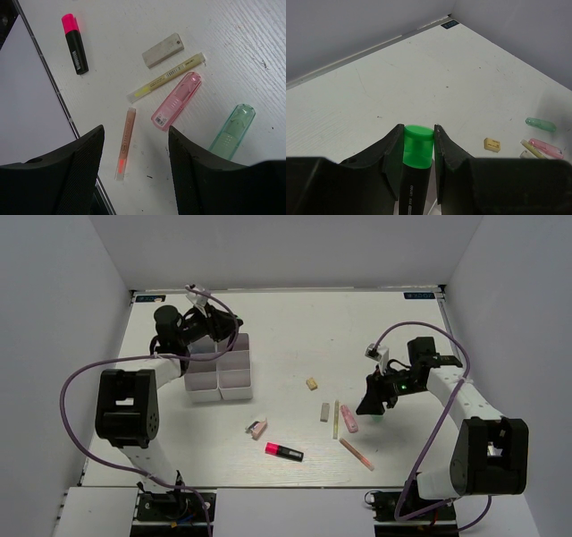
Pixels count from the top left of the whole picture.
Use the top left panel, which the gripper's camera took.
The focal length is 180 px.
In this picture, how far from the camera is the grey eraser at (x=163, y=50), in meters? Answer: The camera is 0.226 meters from the grey eraser at (x=163, y=50).
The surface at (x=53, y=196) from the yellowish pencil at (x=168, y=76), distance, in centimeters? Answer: Roughly 18.9 centimeters in a straight line.
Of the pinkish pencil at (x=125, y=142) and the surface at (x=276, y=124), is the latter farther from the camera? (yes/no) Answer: No
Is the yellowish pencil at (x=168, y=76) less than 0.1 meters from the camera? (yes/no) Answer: No
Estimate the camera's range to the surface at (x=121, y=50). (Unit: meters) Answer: Close to 0.270 meters.
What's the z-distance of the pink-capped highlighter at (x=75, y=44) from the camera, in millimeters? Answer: About 299 millimeters from the camera.
